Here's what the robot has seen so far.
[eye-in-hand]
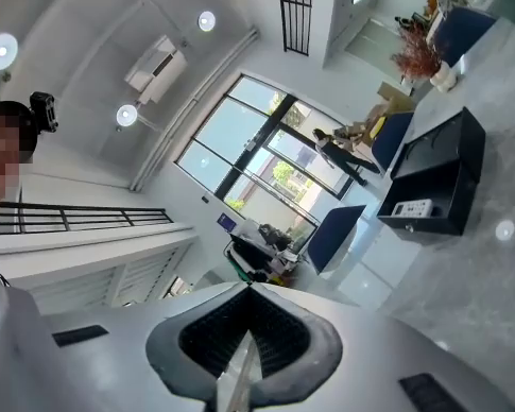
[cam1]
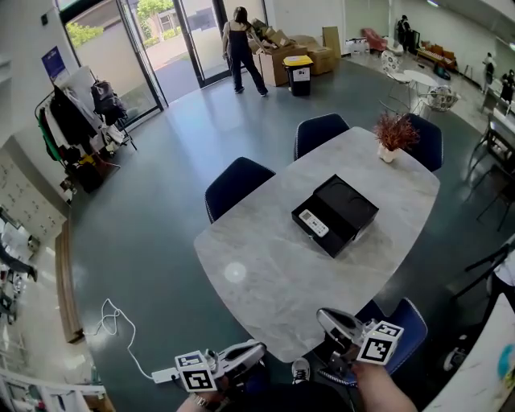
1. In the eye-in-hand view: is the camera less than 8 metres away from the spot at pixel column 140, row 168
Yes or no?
Yes.
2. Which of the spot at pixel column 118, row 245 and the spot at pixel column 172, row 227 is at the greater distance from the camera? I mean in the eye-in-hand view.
spot at pixel column 172, row 227
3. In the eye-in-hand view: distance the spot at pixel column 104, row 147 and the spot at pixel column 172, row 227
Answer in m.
2.85
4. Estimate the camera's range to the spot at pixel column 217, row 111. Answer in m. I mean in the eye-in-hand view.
4.06
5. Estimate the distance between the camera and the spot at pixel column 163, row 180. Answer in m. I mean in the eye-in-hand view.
4.07
